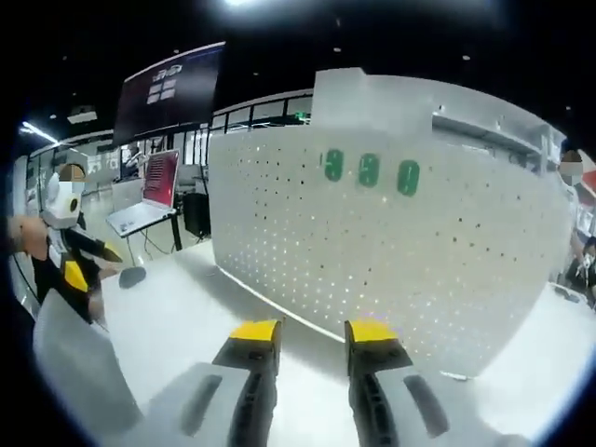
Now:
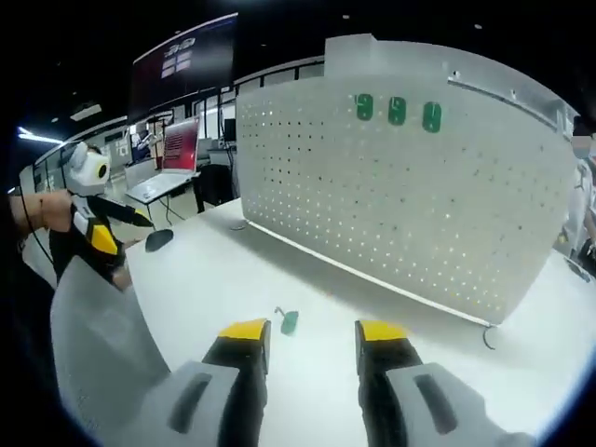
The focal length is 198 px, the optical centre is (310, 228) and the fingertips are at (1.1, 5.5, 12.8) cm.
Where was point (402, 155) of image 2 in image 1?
[374, 221]
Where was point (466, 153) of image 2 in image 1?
[441, 217]
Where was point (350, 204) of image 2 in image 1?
[315, 267]
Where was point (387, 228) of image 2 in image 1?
[354, 294]
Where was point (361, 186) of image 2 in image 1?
[328, 250]
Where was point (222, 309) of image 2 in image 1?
[192, 356]
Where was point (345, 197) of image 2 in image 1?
[311, 260]
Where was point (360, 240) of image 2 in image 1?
[326, 303]
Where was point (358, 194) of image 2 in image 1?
[324, 257]
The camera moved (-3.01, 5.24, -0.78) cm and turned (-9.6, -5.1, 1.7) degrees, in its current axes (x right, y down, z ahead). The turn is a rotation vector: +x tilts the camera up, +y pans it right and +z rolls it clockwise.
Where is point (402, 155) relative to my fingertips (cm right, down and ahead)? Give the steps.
In image 1: (374, 221)
Lens distortion: too large to triangulate
Depth: about 25.2 cm
Right of the camera: about 13.5 cm
Down from the camera: about -10.8 cm
Offset = (right, down, depth) - fingertips = (13.5, -10.8, 25.2) - (1.1, 5.5, 12.8) = (12.4, -16.3, 12.4) cm
Would closing now pinch that exact spot? no
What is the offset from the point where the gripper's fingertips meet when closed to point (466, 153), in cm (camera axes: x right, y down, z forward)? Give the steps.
In image 1: (441, 217)
Lens distortion: too large to triangulate
Depth: about 19.1 cm
Right of the camera: about 21.2 cm
Down from the camera: about -10.3 cm
Offset = (right, down, depth) - fingertips = (21.2, -10.3, 19.1) - (1.1, 5.5, 12.8) = (20.1, -15.8, 6.3) cm
Would closing now pinch that exact spot? no
